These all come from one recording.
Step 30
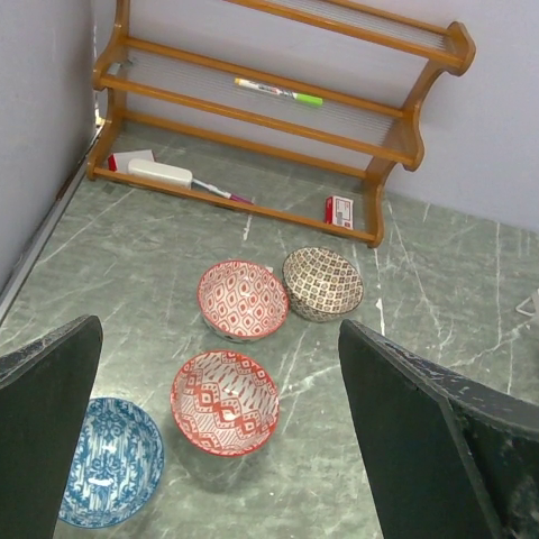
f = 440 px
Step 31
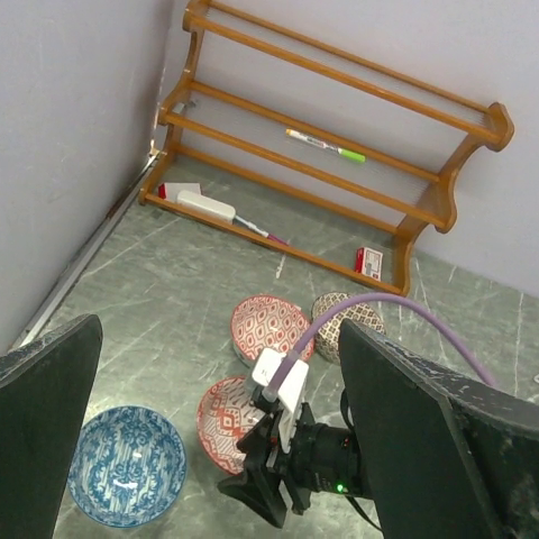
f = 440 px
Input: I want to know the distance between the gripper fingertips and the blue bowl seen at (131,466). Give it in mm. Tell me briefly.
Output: roughly 399 millimetres
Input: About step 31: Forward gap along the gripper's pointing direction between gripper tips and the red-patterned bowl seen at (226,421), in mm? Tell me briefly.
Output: The red-patterned bowl seen at (226,421) is 127 millimetres ahead.
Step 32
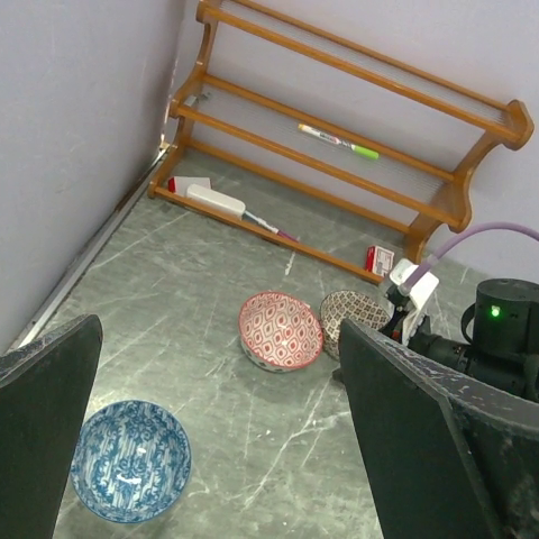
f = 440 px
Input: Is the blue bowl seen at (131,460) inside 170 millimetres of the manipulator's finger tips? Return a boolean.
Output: false
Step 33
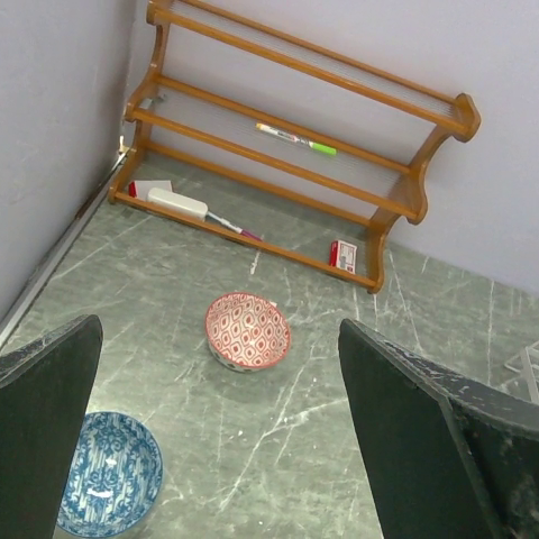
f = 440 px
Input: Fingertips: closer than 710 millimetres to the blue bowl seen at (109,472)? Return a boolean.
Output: true
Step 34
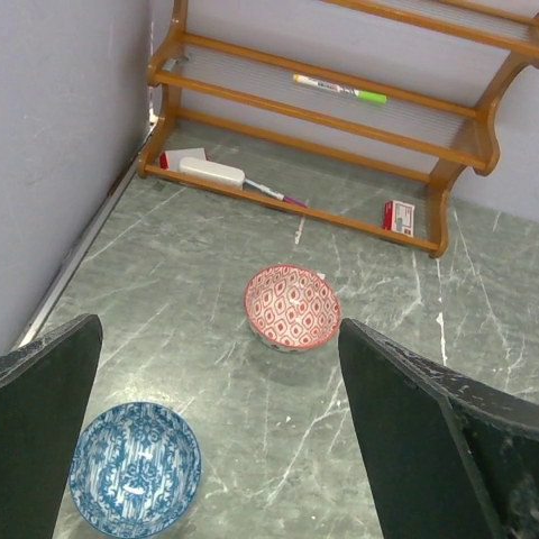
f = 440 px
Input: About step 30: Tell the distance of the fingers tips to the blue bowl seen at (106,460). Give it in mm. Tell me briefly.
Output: approx 374 millimetres
